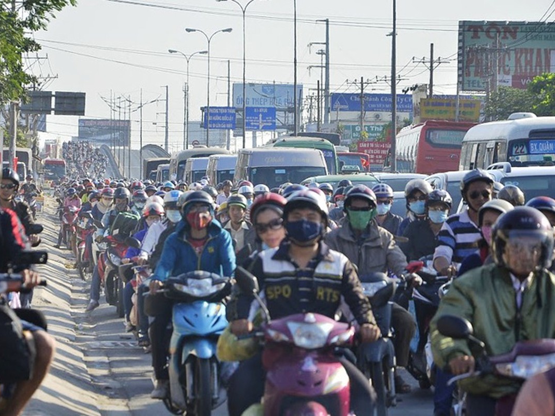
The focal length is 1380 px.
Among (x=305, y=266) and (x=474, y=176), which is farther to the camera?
(x=474, y=176)

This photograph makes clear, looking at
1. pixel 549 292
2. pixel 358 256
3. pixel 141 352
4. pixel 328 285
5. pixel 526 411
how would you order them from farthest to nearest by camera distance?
pixel 141 352
pixel 358 256
pixel 328 285
pixel 549 292
pixel 526 411

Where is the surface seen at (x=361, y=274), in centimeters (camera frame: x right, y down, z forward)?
(61, 48, 1009)

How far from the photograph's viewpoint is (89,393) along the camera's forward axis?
12.5m

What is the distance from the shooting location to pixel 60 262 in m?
33.6

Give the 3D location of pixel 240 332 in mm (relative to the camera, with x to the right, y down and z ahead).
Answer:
(-185, 625, 6941)

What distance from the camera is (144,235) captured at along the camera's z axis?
15.5 meters

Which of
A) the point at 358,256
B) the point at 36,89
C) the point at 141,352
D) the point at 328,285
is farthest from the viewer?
the point at 36,89

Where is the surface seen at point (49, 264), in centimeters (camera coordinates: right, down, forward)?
(-509, 127, 3087)

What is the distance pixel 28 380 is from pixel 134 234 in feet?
29.1

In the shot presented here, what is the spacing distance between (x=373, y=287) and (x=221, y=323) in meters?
1.20

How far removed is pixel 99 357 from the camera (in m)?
15.4

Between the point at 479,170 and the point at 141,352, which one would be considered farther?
the point at 141,352

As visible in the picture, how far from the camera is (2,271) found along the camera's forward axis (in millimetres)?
7330

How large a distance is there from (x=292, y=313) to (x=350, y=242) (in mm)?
2867

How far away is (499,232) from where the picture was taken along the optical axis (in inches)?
231

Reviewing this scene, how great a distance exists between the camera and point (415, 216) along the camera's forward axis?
44.5 ft

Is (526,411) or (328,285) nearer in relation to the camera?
(526,411)

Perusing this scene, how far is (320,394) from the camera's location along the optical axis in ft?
20.9

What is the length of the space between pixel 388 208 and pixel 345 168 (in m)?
20.9

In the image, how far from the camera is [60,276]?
2853cm

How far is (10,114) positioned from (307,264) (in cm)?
6176

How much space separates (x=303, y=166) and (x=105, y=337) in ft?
42.6
